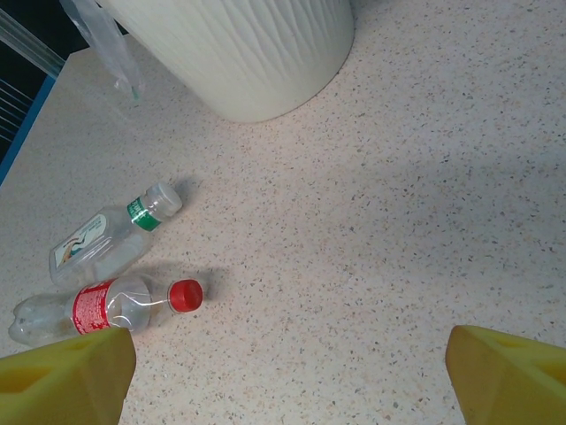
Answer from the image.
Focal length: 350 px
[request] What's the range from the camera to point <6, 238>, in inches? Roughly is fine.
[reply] About 23 in.
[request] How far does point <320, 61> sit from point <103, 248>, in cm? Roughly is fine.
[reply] Close to 31 cm.
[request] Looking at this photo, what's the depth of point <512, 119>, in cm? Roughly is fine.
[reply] Roughly 29 cm from the viewpoint.
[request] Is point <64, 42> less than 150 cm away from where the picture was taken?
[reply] yes
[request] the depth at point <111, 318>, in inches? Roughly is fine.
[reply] Around 13 in.
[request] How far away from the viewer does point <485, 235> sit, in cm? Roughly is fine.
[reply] 27 cm or so.
